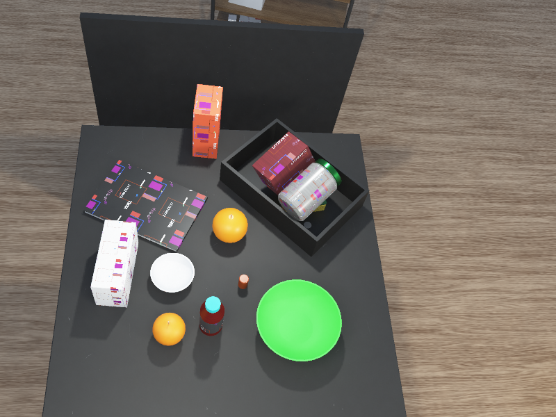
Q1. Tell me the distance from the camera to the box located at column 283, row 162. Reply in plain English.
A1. The box located at column 283, row 162 sits about 1.40 meters away.

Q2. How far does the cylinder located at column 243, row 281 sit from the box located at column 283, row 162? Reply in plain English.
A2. 0.29 meters or so.

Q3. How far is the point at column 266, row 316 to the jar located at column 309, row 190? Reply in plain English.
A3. About 0.30 meters.

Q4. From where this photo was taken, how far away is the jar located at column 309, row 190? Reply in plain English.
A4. That's 1.37 meters.

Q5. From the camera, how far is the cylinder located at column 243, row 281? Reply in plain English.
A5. Approximately 1.33 meters.

